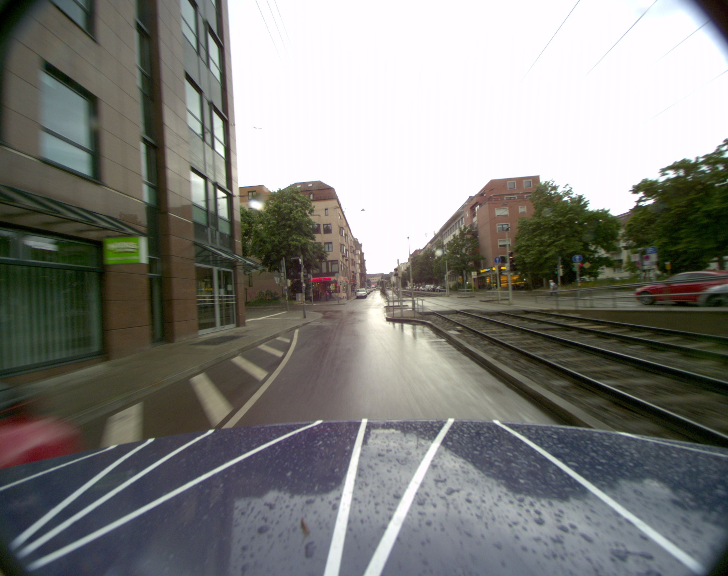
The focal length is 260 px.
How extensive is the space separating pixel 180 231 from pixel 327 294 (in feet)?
108

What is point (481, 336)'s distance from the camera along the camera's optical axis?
9556 millimetres

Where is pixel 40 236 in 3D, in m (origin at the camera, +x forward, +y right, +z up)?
(4.66, -5.93, 0.99)

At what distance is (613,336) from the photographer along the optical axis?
27.2 ft

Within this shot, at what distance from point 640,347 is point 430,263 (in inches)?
2848

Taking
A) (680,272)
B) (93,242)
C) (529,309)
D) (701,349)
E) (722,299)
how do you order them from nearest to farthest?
1. (93,242)
2. (701,349)
3. (722,299)
4. (529,309)
5. (680,272)

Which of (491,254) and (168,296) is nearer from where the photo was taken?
(168,296)

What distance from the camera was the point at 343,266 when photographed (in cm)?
4702

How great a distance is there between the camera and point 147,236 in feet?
23.9

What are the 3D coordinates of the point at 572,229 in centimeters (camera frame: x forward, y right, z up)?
(3126, 2534, 749)

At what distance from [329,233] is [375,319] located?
105 feet

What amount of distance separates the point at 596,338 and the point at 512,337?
7.78 ft

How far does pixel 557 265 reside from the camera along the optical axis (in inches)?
1305

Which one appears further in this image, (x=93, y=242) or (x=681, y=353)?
(x=681, y=353)

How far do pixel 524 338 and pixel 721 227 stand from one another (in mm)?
22601

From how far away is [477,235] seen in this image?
169 ft

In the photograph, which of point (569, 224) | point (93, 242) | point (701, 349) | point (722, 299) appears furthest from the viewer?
point (569, 224)

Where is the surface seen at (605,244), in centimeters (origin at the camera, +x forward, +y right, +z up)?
(3911, 3665, 707)

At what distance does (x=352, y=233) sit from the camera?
2704 inches

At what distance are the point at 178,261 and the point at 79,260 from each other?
90.0 inches

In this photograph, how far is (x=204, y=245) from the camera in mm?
9390

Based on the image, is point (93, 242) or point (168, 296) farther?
point (168, 296)

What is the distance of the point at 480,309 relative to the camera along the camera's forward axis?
18.0 metres
